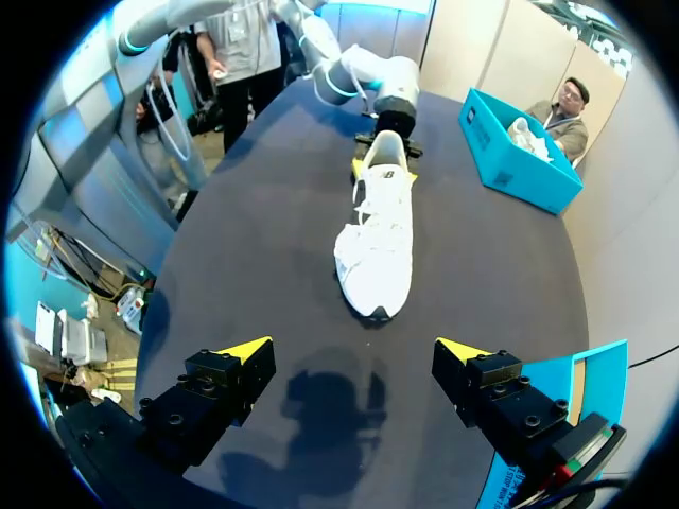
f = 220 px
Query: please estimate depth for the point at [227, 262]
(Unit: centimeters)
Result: 32.9 centimeters
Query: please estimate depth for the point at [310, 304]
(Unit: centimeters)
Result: 31.1 centimeters
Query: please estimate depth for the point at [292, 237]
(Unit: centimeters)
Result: 35.7 centimeters
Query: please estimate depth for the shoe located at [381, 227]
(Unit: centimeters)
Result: 28.2 centimeters
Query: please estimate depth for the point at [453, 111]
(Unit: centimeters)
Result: 64.3 centimeters
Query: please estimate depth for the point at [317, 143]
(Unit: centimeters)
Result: 47.2 centimeters
